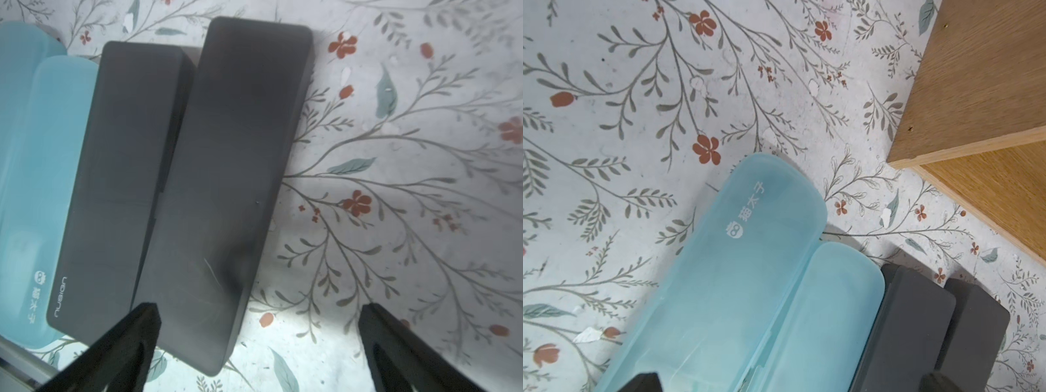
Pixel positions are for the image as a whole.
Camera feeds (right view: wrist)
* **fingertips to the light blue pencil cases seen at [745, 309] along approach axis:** 8.8 cm
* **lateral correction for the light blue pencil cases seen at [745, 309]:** Left by 3.6 cm
